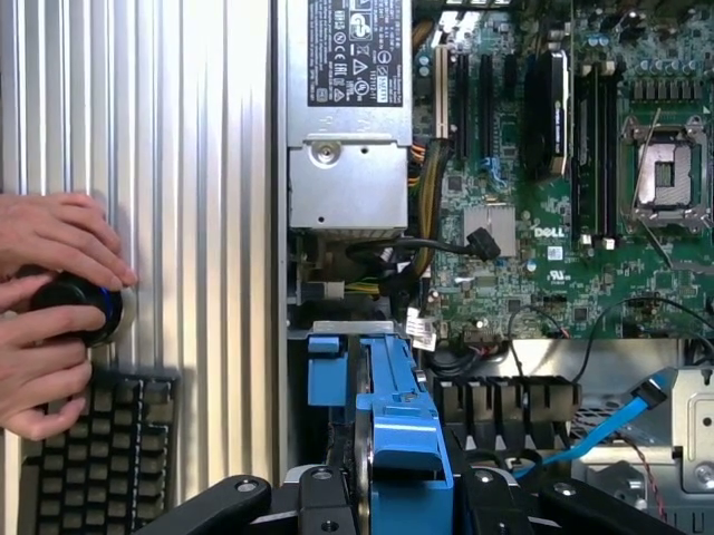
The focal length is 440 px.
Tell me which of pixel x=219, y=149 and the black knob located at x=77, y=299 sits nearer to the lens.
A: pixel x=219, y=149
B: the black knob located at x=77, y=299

B

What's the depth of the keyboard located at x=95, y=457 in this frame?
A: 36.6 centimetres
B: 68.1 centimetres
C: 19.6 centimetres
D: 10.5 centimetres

A

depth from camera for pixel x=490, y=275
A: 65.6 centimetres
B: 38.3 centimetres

B

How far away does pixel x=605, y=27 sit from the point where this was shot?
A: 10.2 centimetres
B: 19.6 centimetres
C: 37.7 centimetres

C

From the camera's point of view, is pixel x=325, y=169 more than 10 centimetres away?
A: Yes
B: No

A

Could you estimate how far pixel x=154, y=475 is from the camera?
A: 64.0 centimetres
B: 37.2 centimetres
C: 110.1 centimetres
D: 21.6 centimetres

B

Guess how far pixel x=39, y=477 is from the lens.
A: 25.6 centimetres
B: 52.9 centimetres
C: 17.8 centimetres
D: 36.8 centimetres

D

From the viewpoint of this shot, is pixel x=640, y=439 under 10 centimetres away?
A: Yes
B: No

B

